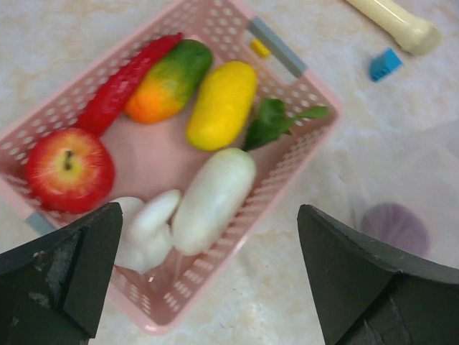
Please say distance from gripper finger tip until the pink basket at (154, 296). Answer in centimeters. Approximately 20.7 cm.
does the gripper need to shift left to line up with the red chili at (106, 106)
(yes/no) Yes.
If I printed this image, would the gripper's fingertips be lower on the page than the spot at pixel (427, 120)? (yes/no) Yes.
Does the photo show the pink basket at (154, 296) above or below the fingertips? Below.
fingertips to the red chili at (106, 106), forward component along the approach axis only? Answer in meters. Approximately 0.166 m.
